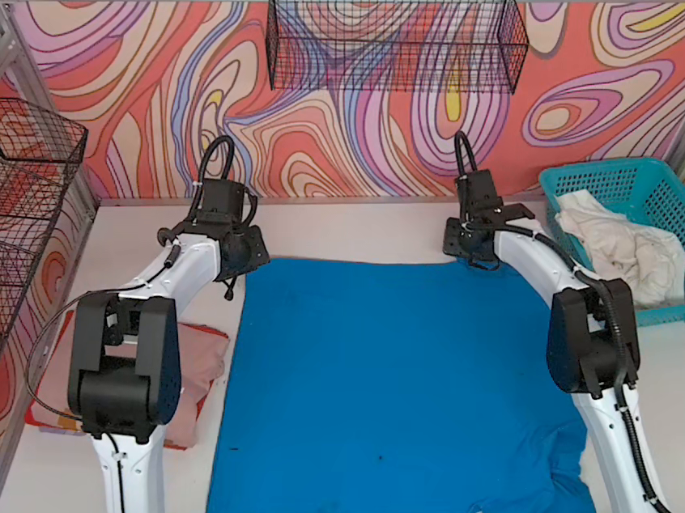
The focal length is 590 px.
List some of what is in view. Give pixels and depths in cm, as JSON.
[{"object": "aluminium corner frame post", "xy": [37, 75], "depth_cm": 103.0}]
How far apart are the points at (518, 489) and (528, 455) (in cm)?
5.3
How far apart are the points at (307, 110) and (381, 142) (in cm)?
16.6
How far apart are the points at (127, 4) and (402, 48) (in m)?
0.463
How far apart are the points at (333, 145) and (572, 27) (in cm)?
48.0
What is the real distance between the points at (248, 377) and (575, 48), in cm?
80.0
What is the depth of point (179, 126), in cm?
114.3
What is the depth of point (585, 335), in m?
0.699
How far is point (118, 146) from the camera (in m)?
1.177
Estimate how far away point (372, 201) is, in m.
1.292
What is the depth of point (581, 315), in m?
0.695
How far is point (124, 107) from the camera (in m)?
1.106
